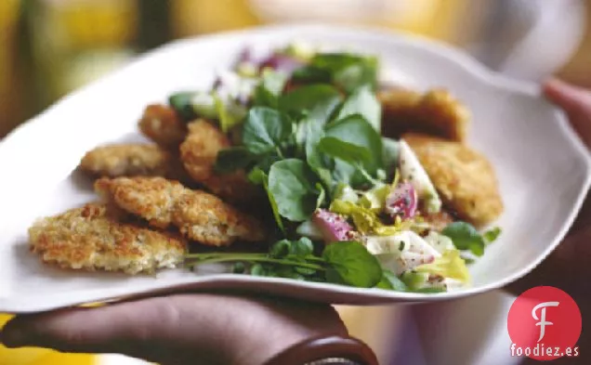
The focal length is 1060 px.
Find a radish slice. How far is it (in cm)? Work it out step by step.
Position in the image: (402, 201)
Opposite edges: (393, 216), (410, 183)
Apparent size = √((410 - 393)² + (216 - 183)²) = 37 px
Actual size ≈ 1.7 cm
Depth = focal length × actual size / apparent size = 1060 × 1.7 / 37 = 48.7 cm
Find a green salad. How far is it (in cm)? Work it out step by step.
Position in the image: (331, 175)
Opposite edges: (230, 70), (439, 290)
Apparent size = √((439 - 230)² + (290 - 70)²) = 303 px
Actual size ≈ 14.0 cm
Depth = focal length × actual size / apparent size = 1060 × 14.0 / 303 = 49.0 cm
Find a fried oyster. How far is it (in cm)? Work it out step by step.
Position in the image: (182, 210)
Opposite edges: (95, 182), (264, 236)
Apparent size = √((264 - 95)² + (236 - 182)²) = 177 px
Actual size ≈ 7.9 cm
Depth = focal length × actual size / apparent size = 1060 × 7.9 / 177 = 47.3 cm
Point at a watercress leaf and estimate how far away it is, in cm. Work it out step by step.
Position in the image: (358, 138)
Opposite edges: (352, 115), (361, 186)
Apparent size = √((361 - 352)² + (186 - 115)²) = 72 px
Actual size ≈ 3.4 cm
Depth = focal length × actual size / apparent size = 1060 × 3.4 / 72 = 50.1 cm
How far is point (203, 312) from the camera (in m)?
0.428
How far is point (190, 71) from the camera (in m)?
0.624
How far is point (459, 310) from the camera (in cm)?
47.2
